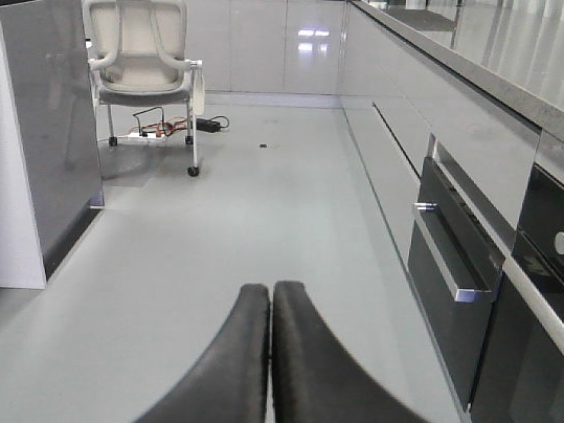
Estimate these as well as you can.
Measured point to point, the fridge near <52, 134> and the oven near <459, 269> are 1.35 meters apart.
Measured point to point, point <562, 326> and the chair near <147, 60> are 2.09 meters apart.
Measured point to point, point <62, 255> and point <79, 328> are 0.43 meters apart.
